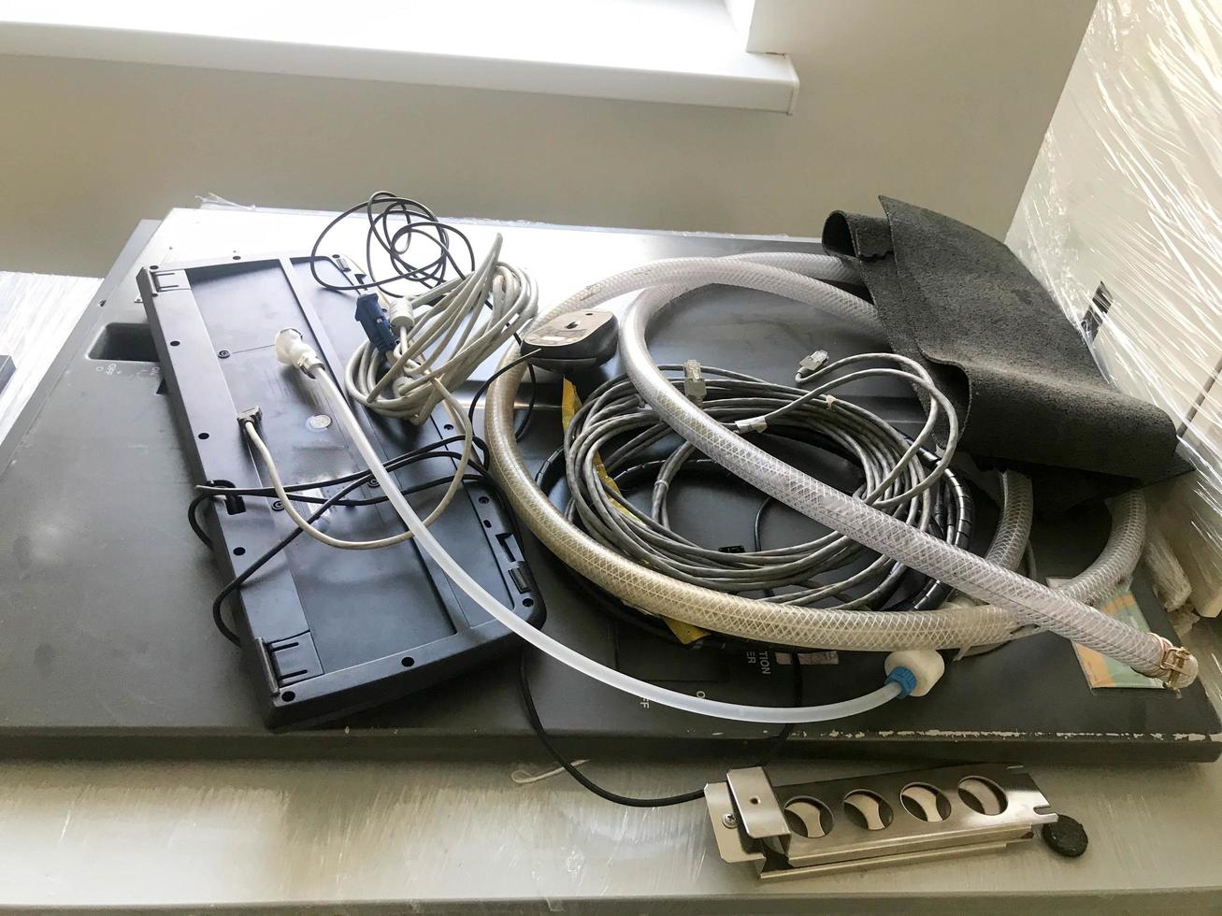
What's the biggest dimension of the coiled white braided hose at column 793, row 493, in mm? Answer: 521
The gray electrical wire at column 781, row 415 length, in mm? Answer: 308
Please tell me whether the gray electrical wire at column 781, row 415 or the coiled white braided hose at column 793, row 493 is farther from the camera. Answer: gray electrical wire
Depth reading at the black felt fabric, in mm? Answer: 1004
Work out how far the coiled white braided hose at column 793, row 493 is from the gray electrical wire at column 781, row 415. (Unit: mm) Answer: 156
